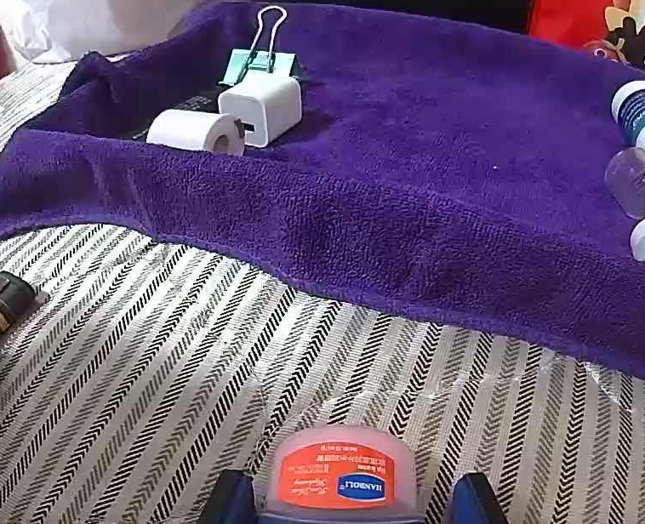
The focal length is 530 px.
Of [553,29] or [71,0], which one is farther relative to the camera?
[71,0]

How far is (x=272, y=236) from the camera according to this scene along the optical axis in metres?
0.165

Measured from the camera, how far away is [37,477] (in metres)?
0.121

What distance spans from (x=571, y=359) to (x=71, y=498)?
151 millimetres

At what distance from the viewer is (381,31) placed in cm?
30.9

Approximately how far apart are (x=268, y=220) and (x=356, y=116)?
117 millimetres

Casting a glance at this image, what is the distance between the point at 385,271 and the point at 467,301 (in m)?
0.026

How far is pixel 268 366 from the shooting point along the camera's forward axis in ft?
0.488

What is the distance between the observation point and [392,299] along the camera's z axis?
15.8cm

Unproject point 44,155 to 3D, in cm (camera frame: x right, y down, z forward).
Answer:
(-11.4, -4.8, 19.2)

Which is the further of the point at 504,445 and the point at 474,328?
the point at 474,328

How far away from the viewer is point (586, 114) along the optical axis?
0.267 metres

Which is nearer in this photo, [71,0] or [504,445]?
[504,445]

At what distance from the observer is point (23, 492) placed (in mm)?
118

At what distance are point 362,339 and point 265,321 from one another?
31 millimetres

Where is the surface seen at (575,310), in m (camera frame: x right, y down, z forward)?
(0.071, 0.012, 0.136)

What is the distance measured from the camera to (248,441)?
0.130 m
